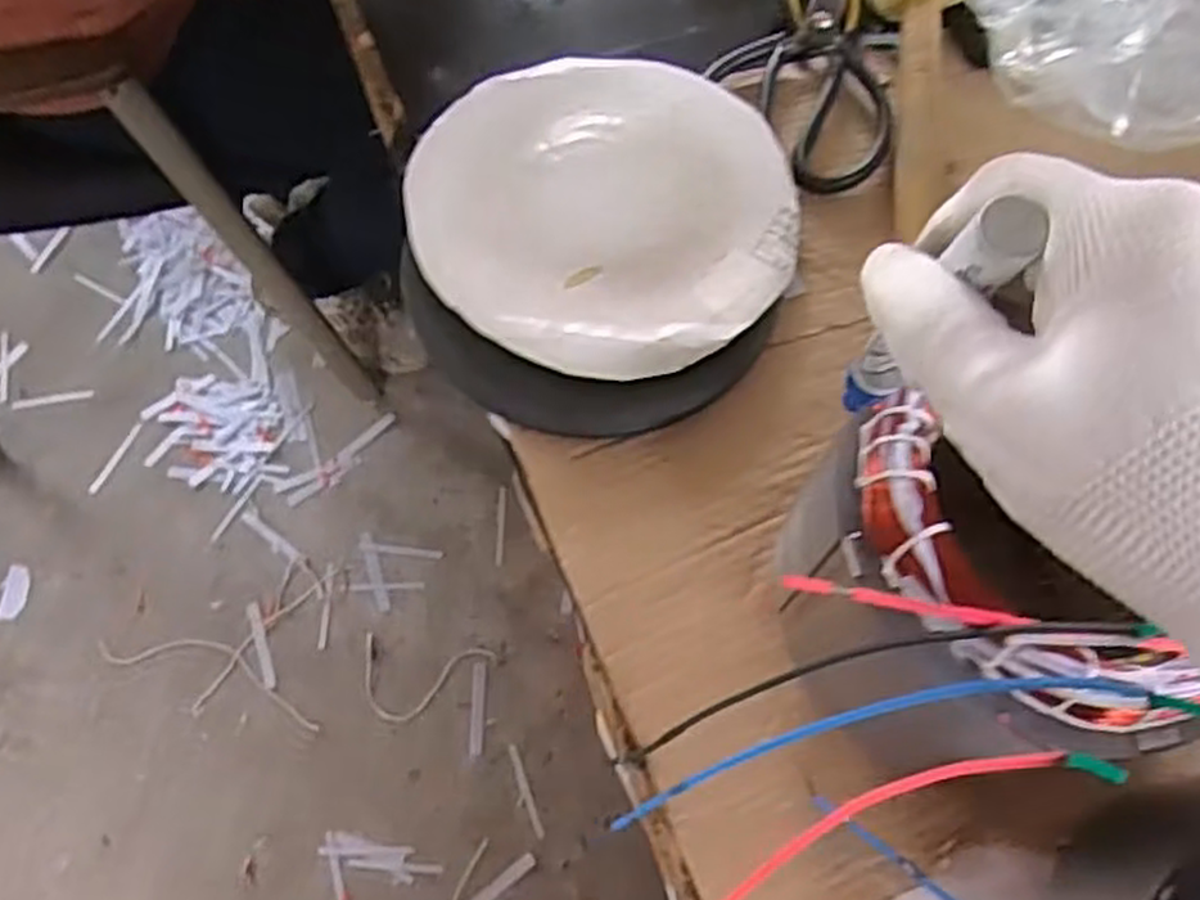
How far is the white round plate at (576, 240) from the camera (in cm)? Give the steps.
Edges: (404, 220), (799, 220)
Physical size ≈ 21.6 cm
Size in pixels = 799 - 404 = 395 px
Focal length ≈ 940 px
Distance = focal length * physical size / size in pixels = 940 * 21.6 / 395 = 51.4 cm
